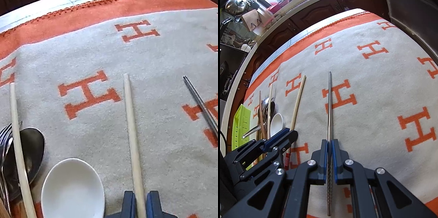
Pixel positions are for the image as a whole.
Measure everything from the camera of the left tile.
Any idea how far the cream chopstick seen at (x=131, y=127) is from the point at (x=214, y=88), in inches?

Roughly 3.5 inches

Which is closest to the camera between the white ceramic spoon seen at (x=71, y=197) and the cream chopstick seen at (x=131, y=127)?

The white ceramic spoon

is the point at (x=89, y=1) further away than 30 inches from cam
Return a boolean.

False

distance from camera to the point at (x=185, y=115), in inches?

Roughly 6.1 inches

Could you work out the distance between the white ceramic spoon seen at (x=71, y=197) and the point at (x=114, y=46), in inches?

Roughly 6.4 inches

How far do you reckon the point at (x=89, y=1) is from the point at (x=185, y=115), in inches?

Roughly 10.8 inches

How far off is the point at (x=114, y=46) from whoever took this picture, in inches?

Roughly 8.7 inches

how far the point at (x=25, y=73) from the point at (x=150, y=186)
[inches]

Roughly 6.7 inches

